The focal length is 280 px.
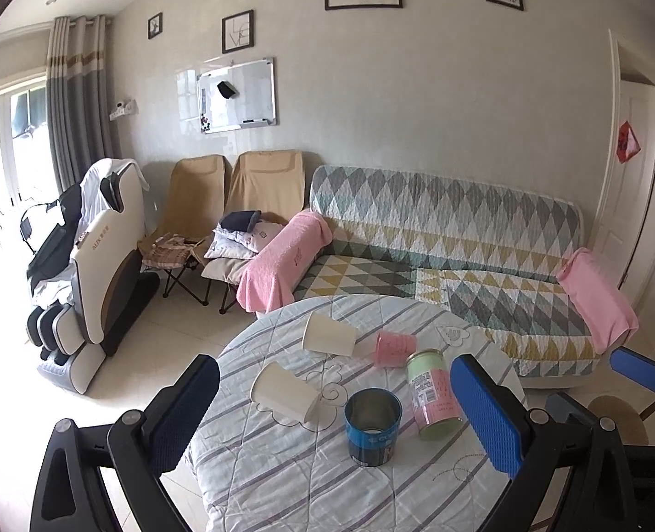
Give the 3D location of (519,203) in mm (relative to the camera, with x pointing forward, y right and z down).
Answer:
(1224, 1016, -343)

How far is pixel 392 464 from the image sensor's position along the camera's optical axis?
0.311 m

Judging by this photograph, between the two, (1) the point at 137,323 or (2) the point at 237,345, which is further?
(1) the point at 137,323

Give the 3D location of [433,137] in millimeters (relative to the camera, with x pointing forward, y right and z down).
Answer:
(1356, 577, -710)

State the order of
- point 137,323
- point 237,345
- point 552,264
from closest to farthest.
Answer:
point 237,345 < point 552,264 < point 137,323

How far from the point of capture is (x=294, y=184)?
5.228 ft

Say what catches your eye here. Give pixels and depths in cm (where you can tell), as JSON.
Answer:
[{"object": "green-and-pink can", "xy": [431, 396], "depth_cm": 34.3}, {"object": "small pink cup", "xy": [394, 350], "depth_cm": 43.6}, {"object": "pink towel", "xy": [280, 258], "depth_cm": 110.6}, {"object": "massage chair", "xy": [96, 267], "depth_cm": 116.9}, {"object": "blue tin", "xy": [374, 426]}, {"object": "sofa", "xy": [445, 231], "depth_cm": 134.7}]

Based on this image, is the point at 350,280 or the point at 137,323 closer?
the point at 350,280

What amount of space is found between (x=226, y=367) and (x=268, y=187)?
136.8 cm

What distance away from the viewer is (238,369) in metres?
0.464

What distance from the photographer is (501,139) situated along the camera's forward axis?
123.7 centimetres

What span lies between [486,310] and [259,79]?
1.745m

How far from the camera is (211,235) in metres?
1.614

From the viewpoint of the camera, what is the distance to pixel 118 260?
1.392 metres

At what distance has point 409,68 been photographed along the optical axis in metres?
1.203

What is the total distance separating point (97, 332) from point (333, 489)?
1.572 metres

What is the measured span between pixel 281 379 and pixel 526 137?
1.679 meters

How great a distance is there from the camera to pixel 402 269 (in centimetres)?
139.4
